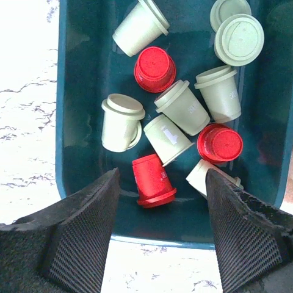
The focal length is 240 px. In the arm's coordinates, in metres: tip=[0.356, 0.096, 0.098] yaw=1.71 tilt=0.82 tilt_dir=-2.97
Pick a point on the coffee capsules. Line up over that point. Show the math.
Coffee capsules: pixel (183, 107)
Where the gripper would land: (162, 164)
Offset right in the picture ≈ 0.017 m
Offset up in the picture ≈ 0.049 m
Picture right, in the arm's axes = (cos(yaw), sin(yaw)) = (cos(1.71), sin(1.71)) = (-0.139, 0.990)
Picture up, in the arm's axes = (-sin(yaw), cos(yaw)) = (-0.990, -0.139)
Move = offset right · picture right + offset up · picture up = 0.017 · (-0.139, 0.990) + 0.049 · (-0.990, -0.139) = (-0.051, 0.010) m
New position = tip + move = (0.356, 0.096) + (-0.051, 0.010) = (0.305, 0.106) m
Length of the move = √((-0.051)² + 0.010²) = 0.052 m
Lined up already (within 0.02 m)? 0.052 ≥ 0.02, so no
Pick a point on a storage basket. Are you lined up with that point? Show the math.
Storage basket: pixel (70, 92)
Where the gripper would land: (162, 164)
Offset right in the picture ≈ -0.065 m
Offset up in the picture ≈ 0.058 m
Picture right, in the arm's axes = (cos(yaw), sin(yaw)) = (cos(1.71), sin(1.71)) = (-0.139, 0.990)
Picture up, in the arm's axes = (-sin(yaw), cos(yaw)) = (-0.990, -0.139)
Move = offset right · picture right + offset up · picture up = -0.065 · (-0.139, 0.990) + 0.058 · (-0.990, -0.139) = (-0.048, -0.072) m
New position = tip + move = (0.356, 0.096) + (-0.048, -0.072) = (0.308, 0.024) m
Length of the move = √((-0.048)² + (-0.072)²) = 0.087 m
Lined up (within 0.02 m)? 0.087 ≥ 0.02, so no
